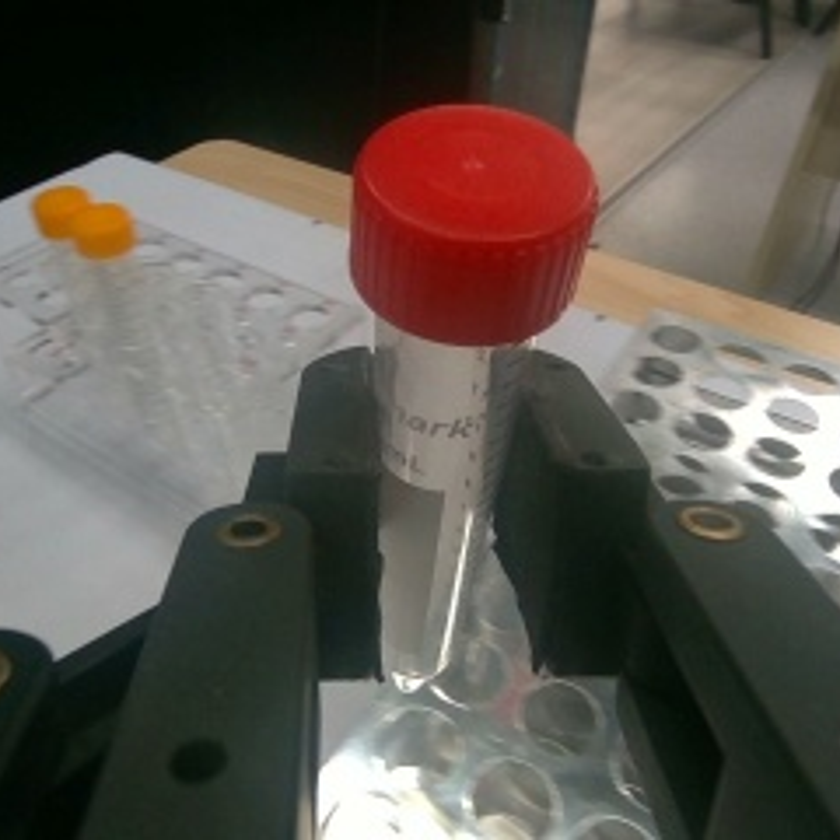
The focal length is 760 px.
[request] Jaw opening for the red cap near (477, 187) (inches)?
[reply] 0.8 inches
